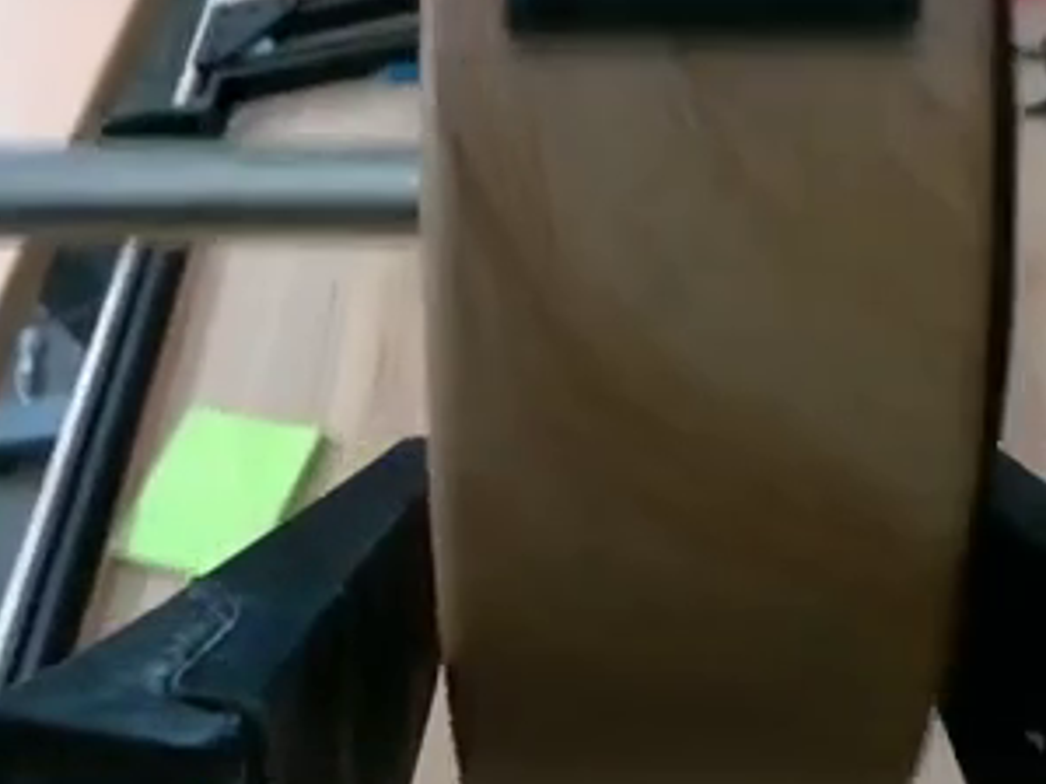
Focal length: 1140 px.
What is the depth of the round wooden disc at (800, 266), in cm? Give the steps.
Actual size: about 3.0 cm
Edge pixels: (428, 266), (1009, 266)
Size in pixels = 1009 - 428 = 581 px
Depth = focal length * actual size / size in pixels = 1140 * 3.0 / 581 = 5.9 cm
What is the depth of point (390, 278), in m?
0.565
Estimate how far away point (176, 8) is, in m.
0.892
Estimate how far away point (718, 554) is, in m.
0.064
